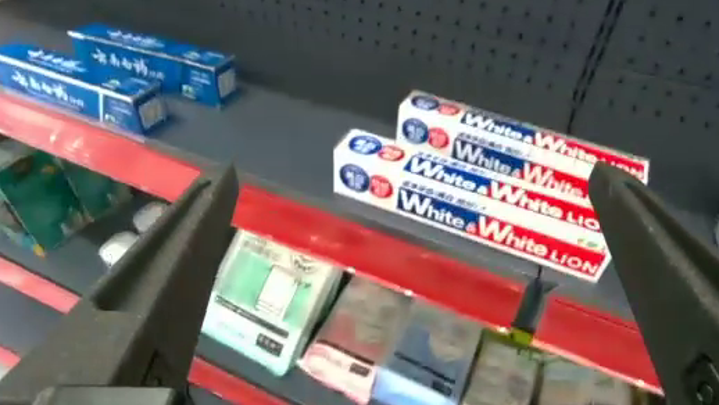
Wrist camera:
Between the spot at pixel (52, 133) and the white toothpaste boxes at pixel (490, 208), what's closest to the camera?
It's the white toothpaste boxes at pixel (490, 208).
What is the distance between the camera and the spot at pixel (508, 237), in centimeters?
Estimated at 33.5cm.
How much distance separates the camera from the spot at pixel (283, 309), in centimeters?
70.8cm from the camera.
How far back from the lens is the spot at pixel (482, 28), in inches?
About 21.2in.
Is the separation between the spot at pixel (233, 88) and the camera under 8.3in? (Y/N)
N
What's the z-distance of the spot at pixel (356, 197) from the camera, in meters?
0.376m.
